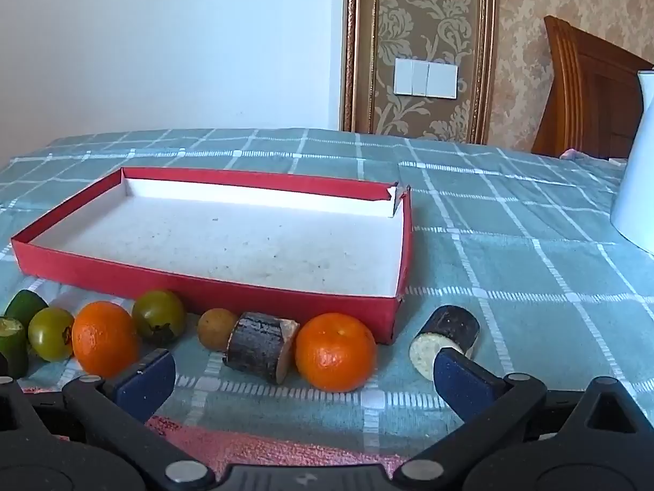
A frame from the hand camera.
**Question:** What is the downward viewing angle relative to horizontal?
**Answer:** 29°.

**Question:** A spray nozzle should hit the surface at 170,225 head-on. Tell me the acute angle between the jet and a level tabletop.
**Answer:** 90°.

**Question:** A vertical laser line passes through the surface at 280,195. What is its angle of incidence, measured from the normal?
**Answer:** 70°.

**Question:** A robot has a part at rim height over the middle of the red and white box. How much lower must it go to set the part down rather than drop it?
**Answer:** 0.03 meters.

